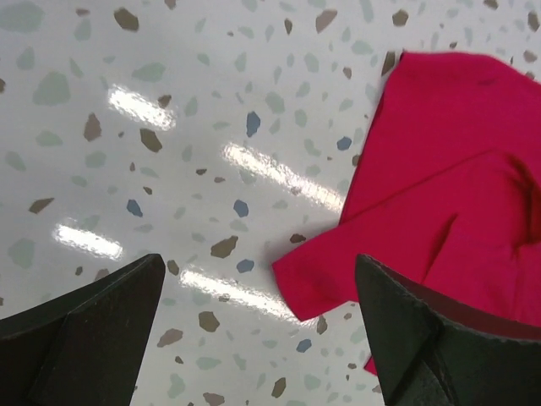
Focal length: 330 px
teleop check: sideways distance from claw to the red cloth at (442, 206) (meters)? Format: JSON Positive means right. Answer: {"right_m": 0.18}
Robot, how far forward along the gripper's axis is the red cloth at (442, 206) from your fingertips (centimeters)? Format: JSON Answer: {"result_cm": 15}
